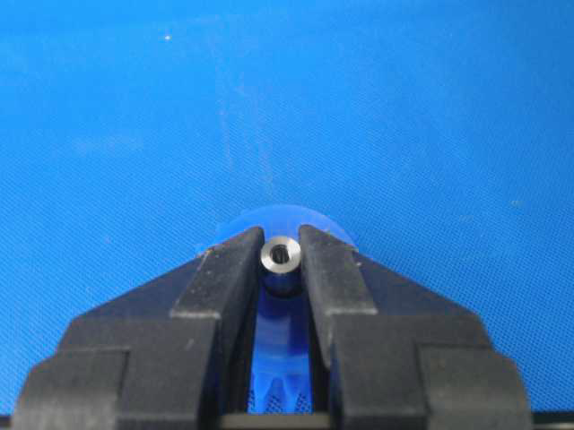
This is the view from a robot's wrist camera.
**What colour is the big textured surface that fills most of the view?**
The surface is blue.

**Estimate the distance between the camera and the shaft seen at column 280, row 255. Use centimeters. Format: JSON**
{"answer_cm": 15.7}

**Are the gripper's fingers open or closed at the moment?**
They are closed in on a small object between their tips.

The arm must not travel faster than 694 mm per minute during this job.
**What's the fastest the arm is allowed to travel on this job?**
The arm may travel at up to 694 mm per minute.

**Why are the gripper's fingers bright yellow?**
They aren't yellow; they're black.

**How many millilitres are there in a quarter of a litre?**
There are 250 millilitres in a quarter of a litre.

